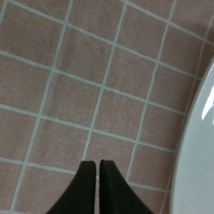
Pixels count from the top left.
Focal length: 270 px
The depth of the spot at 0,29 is 19.8 cm.
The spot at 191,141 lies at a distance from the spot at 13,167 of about 16.5 cm.
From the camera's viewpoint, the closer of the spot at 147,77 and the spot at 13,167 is the spot at 13,167.
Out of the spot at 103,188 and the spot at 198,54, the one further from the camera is the spot at 198,54.
